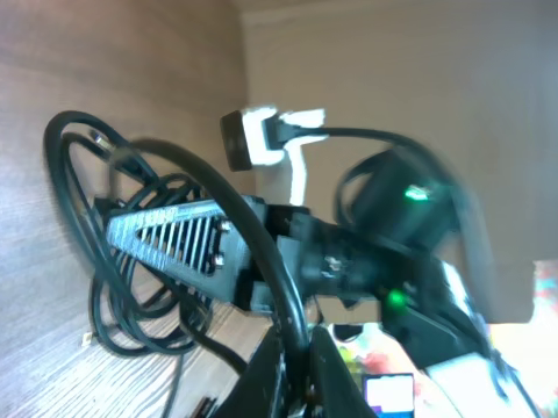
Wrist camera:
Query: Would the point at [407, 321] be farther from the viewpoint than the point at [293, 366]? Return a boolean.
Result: true
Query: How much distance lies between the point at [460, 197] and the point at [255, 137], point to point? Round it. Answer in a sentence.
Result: It's about 15 centimetres.
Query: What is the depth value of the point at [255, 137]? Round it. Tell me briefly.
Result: 24 centimetres from the camera.
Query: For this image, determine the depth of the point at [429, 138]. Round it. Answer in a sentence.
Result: The depth is 83 centimetres.
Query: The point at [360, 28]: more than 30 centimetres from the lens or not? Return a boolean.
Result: true
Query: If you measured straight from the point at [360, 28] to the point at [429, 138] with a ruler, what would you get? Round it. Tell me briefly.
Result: Estimated: 29 centimetres.
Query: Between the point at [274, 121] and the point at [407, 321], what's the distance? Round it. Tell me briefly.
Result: roughly 17 centimetres
